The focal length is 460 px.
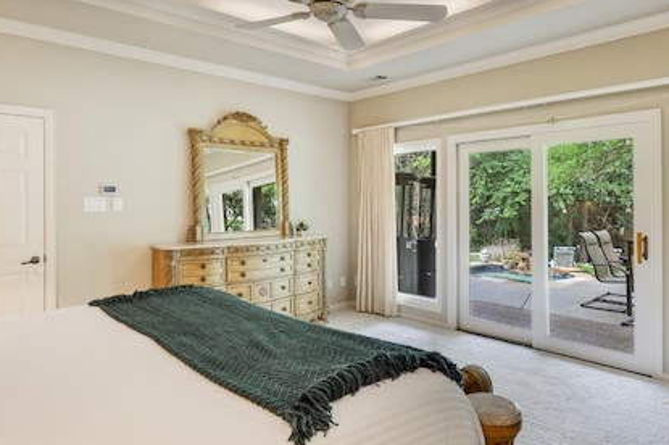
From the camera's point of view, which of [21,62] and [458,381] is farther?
[21,62]

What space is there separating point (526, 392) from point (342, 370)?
245 centimetres

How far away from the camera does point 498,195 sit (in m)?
4.59

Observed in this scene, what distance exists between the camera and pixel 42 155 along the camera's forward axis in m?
3.79

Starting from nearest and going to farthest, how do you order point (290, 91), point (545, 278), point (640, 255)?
point (640, 255), point (545, 278), point (290, 91)

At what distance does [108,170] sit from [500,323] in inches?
156

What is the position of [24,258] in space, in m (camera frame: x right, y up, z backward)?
(-2.40, -0.27, -3.74)

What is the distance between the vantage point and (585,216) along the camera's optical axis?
13.0 ft

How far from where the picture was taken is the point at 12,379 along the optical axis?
1647 mm

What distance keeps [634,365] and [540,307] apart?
2.76 ft

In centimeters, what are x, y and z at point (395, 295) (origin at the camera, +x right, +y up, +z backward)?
(73, -85, -548)

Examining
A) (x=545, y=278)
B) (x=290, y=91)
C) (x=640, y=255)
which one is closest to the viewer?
(x=640, y=255)

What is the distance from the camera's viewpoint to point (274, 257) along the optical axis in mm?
4775

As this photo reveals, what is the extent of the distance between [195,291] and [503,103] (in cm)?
321

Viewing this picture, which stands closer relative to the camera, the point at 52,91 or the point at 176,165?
the point at 52,91

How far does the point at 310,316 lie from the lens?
5.12 meters

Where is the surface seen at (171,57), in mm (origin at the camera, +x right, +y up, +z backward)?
(-1531, 1570, -4382)

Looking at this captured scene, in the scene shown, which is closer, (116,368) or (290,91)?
(116,368)

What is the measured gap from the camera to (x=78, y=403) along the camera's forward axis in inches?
56.1

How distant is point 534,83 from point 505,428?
3.39m

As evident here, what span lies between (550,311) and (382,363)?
3.29 m

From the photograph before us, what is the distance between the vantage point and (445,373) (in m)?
1.63

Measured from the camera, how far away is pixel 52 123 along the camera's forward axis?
3811mm
